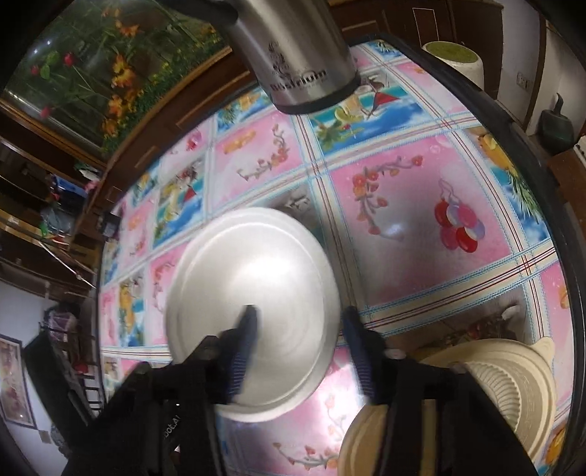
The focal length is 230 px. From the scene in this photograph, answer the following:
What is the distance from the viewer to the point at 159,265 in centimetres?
28.7

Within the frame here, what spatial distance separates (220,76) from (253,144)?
33.69 inches

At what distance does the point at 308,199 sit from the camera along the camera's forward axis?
207 mm

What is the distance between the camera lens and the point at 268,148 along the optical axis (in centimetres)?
25.9

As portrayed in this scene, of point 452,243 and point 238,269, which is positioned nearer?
point 452,243

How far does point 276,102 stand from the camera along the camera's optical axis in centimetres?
25.3

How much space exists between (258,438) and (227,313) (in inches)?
4.97

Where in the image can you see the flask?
[297,54]

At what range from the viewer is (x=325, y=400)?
13.9cm

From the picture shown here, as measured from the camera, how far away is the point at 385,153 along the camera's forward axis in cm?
18.7

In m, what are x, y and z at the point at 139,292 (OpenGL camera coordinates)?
(-0.249, -0.084, -0.299)

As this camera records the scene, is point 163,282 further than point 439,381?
Yes

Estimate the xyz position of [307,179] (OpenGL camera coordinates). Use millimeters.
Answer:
(14, 56, -214)

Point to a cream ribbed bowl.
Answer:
(514, 386)

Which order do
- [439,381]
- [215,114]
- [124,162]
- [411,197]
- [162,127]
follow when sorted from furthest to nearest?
[124,162]
[162,127]
[215,114]
[411,197]
[439,381]

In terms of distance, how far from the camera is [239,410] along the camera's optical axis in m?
0.114

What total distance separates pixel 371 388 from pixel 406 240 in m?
0.118

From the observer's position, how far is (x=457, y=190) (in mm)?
146

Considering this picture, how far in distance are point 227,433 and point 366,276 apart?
208 millimetres
